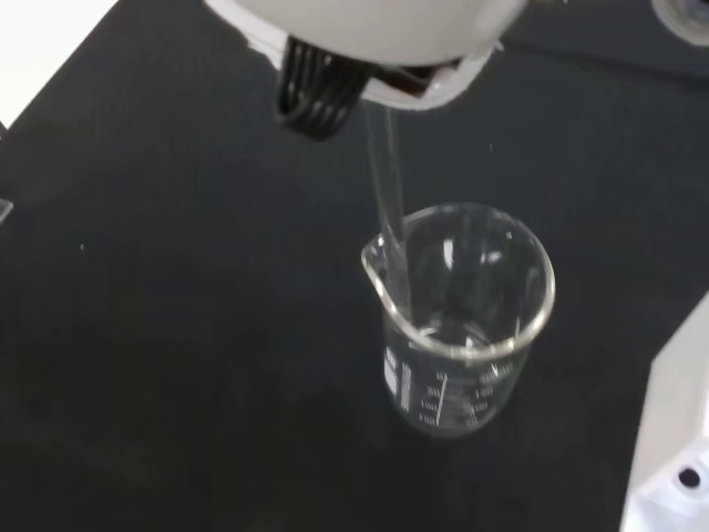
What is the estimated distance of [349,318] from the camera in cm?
36.1

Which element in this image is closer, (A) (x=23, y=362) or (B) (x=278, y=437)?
(B) (x=278, y=437)

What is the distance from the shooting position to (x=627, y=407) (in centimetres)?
33.0

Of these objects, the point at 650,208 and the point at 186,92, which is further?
the point at 186,92

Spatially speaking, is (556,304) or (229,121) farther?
(229,121)

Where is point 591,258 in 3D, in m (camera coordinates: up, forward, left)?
(0.005, 0.376, -0.129)

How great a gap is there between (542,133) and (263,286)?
0.655 ft

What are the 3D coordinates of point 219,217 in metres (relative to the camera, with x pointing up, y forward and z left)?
(0.029, 0.401, 0.082)

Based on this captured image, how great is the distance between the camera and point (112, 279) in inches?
14.95

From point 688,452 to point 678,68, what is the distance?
29.8 cm

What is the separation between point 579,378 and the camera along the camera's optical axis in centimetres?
33.9

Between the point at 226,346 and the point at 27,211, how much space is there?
15.8cm

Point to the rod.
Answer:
(391, 212)

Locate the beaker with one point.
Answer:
(461,321)

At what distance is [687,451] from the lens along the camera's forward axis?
0.25 m

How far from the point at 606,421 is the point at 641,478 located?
3.6 cm

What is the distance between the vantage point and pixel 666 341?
348 mm

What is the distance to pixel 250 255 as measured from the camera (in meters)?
0.39

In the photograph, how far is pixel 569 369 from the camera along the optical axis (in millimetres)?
341
